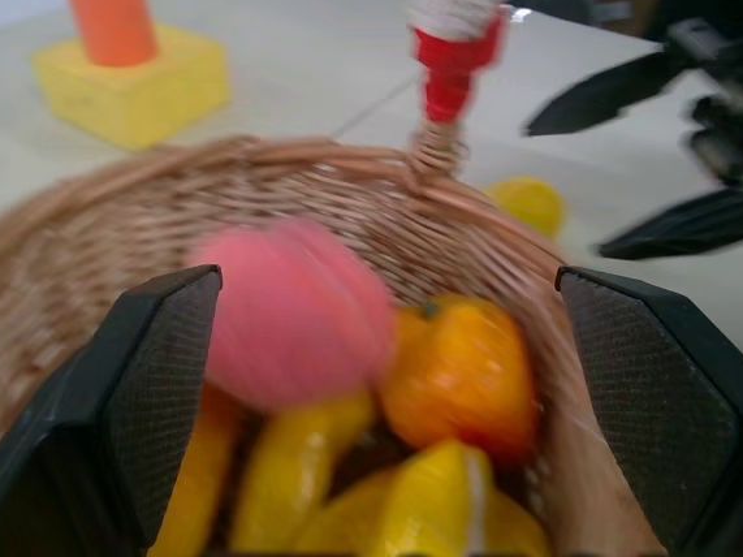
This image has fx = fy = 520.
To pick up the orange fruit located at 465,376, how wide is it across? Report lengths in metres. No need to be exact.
Somewhere near 0.05m.
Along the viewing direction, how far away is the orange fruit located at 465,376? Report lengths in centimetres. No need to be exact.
16cm or so.
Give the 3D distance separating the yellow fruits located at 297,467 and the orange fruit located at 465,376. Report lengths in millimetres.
It's about 60mm.
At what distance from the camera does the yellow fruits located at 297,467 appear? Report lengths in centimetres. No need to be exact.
That's 16cm.
